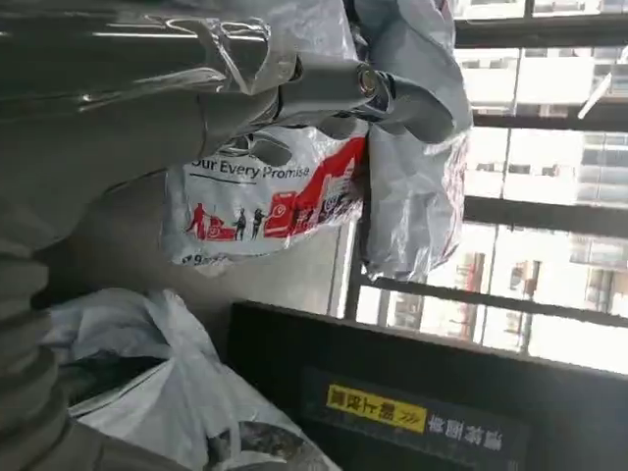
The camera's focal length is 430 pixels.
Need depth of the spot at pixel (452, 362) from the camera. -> ~13.8 inches
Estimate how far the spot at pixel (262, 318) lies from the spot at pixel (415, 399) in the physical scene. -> ~6.1 inches
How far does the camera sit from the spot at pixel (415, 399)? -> ~14.1 inches
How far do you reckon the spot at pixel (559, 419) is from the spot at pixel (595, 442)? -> ~1.1 inches
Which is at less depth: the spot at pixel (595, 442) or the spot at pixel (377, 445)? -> The spot at pixel (595, 442)
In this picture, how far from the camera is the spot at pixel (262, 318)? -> ~15.8 inches
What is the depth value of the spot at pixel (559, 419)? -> ~12.4 inches
